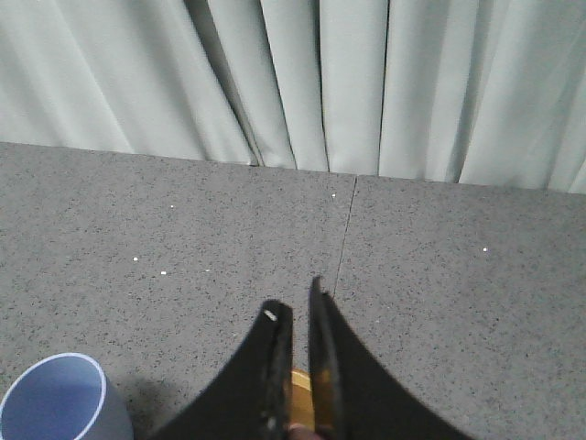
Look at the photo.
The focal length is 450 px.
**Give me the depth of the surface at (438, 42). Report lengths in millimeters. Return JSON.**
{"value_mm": 496}

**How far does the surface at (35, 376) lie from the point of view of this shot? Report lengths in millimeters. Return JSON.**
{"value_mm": 350}

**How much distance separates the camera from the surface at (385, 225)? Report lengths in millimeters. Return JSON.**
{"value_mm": 577}

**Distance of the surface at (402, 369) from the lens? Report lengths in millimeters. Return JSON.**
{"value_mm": 441}

